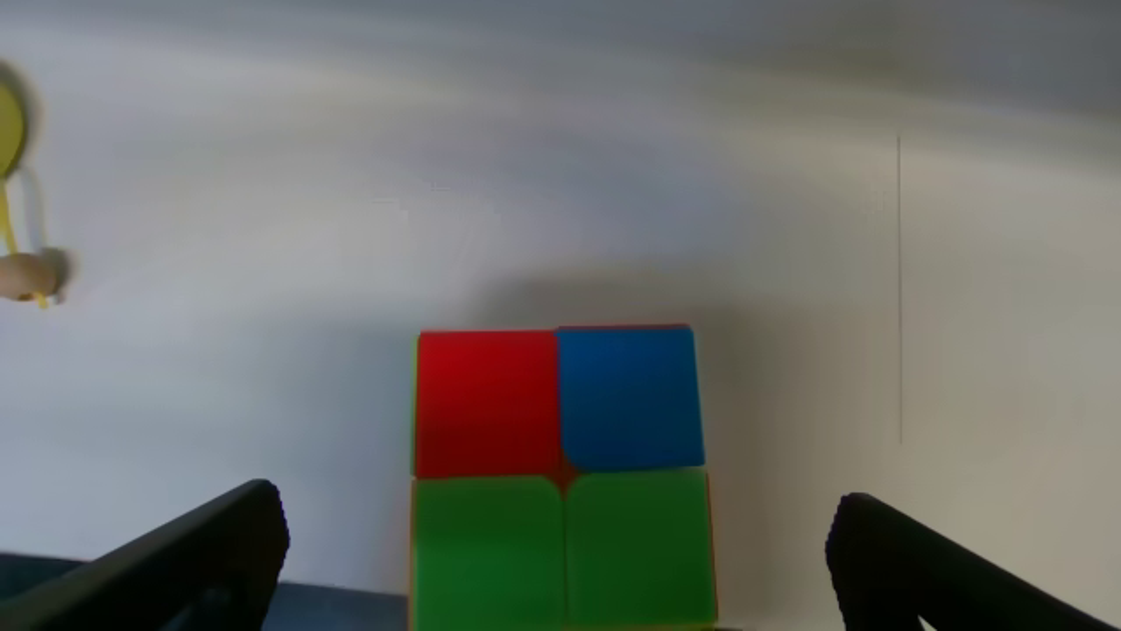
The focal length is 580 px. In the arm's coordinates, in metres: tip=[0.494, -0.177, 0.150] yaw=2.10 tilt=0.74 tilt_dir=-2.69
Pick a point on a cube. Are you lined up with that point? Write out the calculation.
Cube: pixel (561, 474)
Going straight down, the gripper lands at: (559, 497)
Error right in the image ≈ 0.000 m
Error up in the image ≈ 0.004 m
Image right, in the arm's axes = (cos(yaw), sin(yaw)) = (cos(2.10), sin(2.10)) = (-0.505, 0.863)
Image up, in the arm's axes = (-sin(yaw), cos(yaw)) = (-0.863, -0.505)
Move = error right × image right + error up × image up = 0.000 × (-0.505, 0.863) + 0.004 × (-0.863, -0.505) = (-0.003, -0.002) m
Target = tip + move = (0.494, -0.177) + (-0.003, -0.002) = (0.491, -0.179) m
Distance to move = √((-0.003)² + (-0.002)²) = 0.004 m
Lined up (within 0.02 m)? 0.004 < 0.02, so yes
